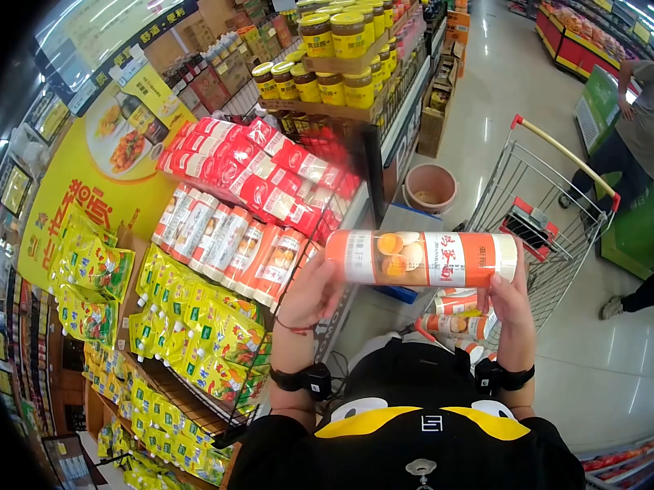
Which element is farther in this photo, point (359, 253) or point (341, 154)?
point (341, 154)

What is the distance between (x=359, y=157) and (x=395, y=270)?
0.651 meters

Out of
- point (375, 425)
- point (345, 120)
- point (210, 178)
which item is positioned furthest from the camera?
point (345, 120)

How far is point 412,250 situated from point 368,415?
19.7 cm

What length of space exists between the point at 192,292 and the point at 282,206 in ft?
1.259

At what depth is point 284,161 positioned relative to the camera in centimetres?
76.2

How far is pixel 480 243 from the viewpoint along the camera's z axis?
0.836ft

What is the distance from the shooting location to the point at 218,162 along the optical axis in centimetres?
71.9

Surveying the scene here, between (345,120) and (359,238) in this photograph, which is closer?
(359,238)

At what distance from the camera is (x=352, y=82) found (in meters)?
0.604

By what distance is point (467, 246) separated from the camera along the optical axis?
259 millimetres

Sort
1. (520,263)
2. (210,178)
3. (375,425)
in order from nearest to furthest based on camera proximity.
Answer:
(375,425), (520,263), (210,178)

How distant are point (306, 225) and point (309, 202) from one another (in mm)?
107

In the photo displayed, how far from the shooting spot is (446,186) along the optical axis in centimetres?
148.3

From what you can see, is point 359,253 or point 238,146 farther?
point 238,146

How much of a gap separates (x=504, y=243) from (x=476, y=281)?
5.9 centimetres

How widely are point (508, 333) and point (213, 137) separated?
37.67 inches

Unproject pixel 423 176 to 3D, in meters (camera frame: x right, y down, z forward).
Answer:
(0.596, -0.435, 1.449)

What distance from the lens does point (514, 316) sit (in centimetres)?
25.1

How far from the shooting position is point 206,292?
682mm

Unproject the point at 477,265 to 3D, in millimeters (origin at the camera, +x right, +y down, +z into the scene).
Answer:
(170, 24, 249)

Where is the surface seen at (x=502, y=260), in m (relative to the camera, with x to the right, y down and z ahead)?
(0.201, 0.018, 0.238)

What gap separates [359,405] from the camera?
242mm
